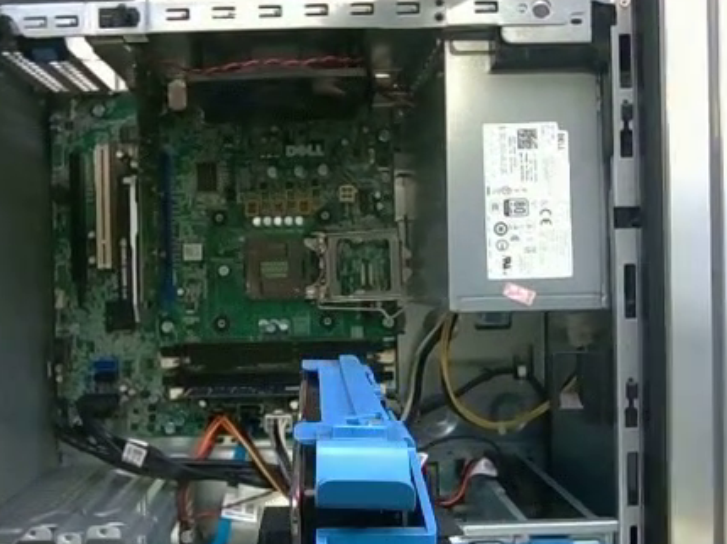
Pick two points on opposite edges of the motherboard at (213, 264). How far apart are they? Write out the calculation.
Physical span ≈ 24.7 cm
Edge pixels: (54, 265), (404, 263)
Apparent span = √((404 − 54)² + (265 − 263)²) = 350 px
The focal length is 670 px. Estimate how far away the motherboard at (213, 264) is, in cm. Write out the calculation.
Depth = focal length × physical span / apparent span = 670 × 24.7 / 350 = 47.3 cm
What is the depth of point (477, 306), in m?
0.334
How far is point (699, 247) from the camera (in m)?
0.493
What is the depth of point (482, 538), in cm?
33.1
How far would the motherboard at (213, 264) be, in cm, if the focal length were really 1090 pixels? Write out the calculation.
Depth = focal length × physical span / apparent span = 1090 × 24.7 / 350 = 76.9 cm
